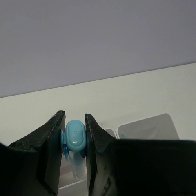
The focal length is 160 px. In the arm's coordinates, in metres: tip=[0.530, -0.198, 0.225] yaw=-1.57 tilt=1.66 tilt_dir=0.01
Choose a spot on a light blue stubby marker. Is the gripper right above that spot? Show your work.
Light blue stubby marker: at (75, 138)
Spot straight below the gripper: (70, 183)
Gap right in the image ≈ 0.001 m
Gap up in the image ≈ -0.039 m (measured in the arm's xy plane; from this camera angle, the point appears above the landing spot)
Image right, in the arm's axes = (cos(yaw), sin(yaw)) = (cos(-1.57), sin(-1.57)) = (0.001, -1.000)
Image up, in the arm's axes = (-sin(yaw), cos(yaw)) = (1.000, 0.001)
Move = gap right * image right + gap up * image up = 0.001 * (0.001, -1.000) + (-0.039) * (1.000, 0.001) = (-0.039, -0.001) m
New position = tip + move = (0.530, -0.198) + (-0.039, -0.001) = (0.491, -0.199) m
Distance to move = sqrt((-0.039)^2 + (-0.001)^2) = 0.039 m
Lined up (within 0.02 m)? 0.039 >= 0.02, so no
